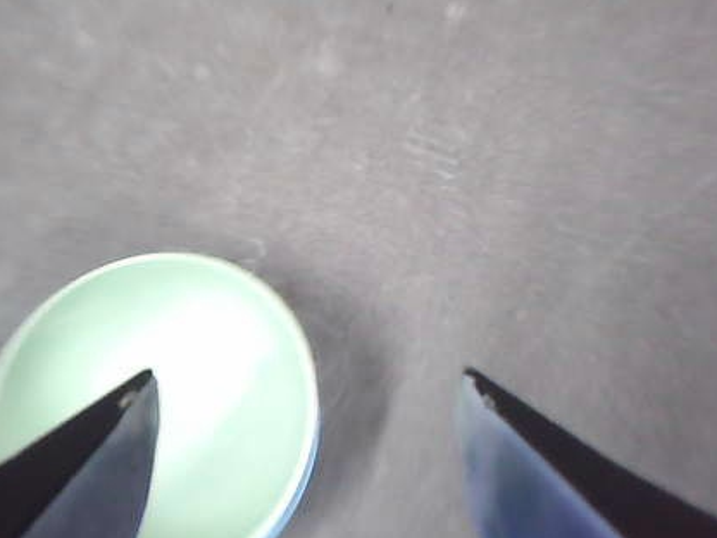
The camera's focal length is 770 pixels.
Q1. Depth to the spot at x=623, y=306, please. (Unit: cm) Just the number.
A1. 40

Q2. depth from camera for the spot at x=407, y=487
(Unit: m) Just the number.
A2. 0.36

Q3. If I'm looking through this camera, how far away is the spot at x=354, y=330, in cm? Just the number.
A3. 39

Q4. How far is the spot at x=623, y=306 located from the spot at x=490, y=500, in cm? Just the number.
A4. 30

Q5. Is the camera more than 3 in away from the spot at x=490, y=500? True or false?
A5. true

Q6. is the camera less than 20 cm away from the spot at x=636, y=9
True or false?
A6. false

